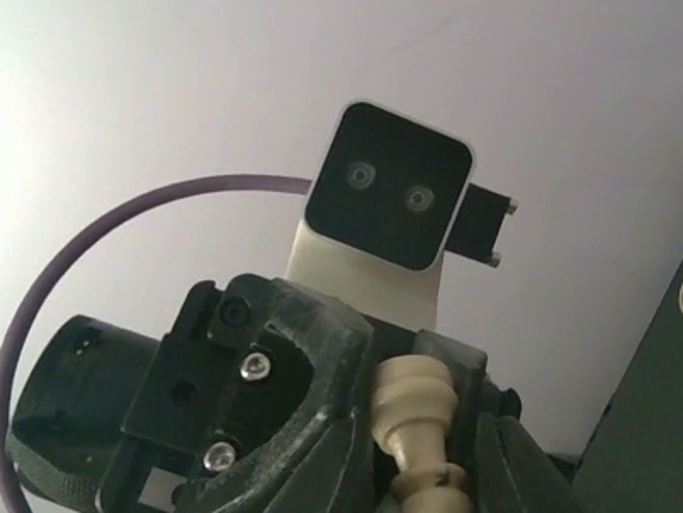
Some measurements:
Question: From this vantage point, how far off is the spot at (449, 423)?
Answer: 101 mm.

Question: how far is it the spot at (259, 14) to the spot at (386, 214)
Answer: 459 mm.

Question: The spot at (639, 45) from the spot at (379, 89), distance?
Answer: 247 mm.

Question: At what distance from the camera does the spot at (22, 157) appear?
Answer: 634 mm.

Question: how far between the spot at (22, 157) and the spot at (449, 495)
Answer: 635 mm.

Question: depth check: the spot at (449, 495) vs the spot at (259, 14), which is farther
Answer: The spot at (259, 14).

